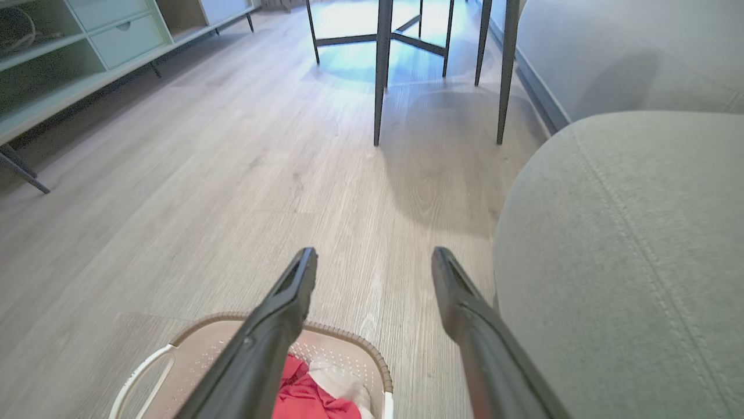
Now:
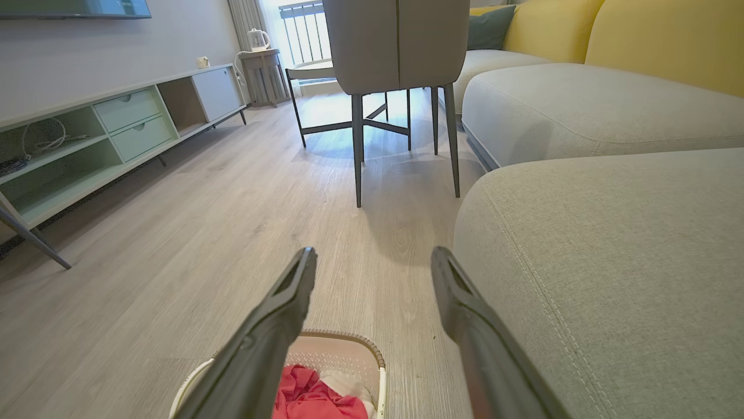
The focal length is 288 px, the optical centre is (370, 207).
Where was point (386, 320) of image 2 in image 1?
[398, 298]
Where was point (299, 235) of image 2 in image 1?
[302, 175]
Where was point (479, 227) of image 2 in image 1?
[573, 219]
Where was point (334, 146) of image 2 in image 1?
[353, 65]
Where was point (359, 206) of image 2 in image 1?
[376, 144]
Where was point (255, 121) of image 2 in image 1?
[264, 28]
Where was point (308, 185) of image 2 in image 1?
[317, 113]
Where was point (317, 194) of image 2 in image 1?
[326, 125]
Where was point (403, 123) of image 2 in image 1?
[440, 41]
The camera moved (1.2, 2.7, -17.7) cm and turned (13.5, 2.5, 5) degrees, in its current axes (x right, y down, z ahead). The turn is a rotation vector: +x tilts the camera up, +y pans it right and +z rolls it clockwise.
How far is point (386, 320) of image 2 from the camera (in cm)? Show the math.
Match in image 1: (398, 298)
Lens distortion: small
Corrected for the turn = (398, 298) rotated by (-13.5, -2.5, -5) degrees = (400, 377)
Shift in y = 377 - 320 = 57 px
Pixels from centre = 377 - 207 = 170 px
Depth = (focal length × move down - pixels from centre × move ahead) / shift = (288 × 2.7 - 170 × (-17.7)) / 57 = (777.6 - (-3009)) / 57 = 3786.6 / 57 = 66.4 cm
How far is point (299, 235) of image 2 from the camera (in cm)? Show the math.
Match in image 1: (302, 175)
Lens distortion: small
Corrected for the turn = (302, 175) rotated by (-13.5, -2.5, -5) degrees = (289, 250)
Shift in y = 250 - 235 = 15 px
Pixels from centre = 250 - 207 = 43 px
Depth = (focal length × move down - pixels from centre × move ahead) / shift = (288 × 2.7 - 43 × (-17.7)) / 15 = (777.6 - (-761.1)) / 15 = 1538.7 / 15 = 102.6 cm
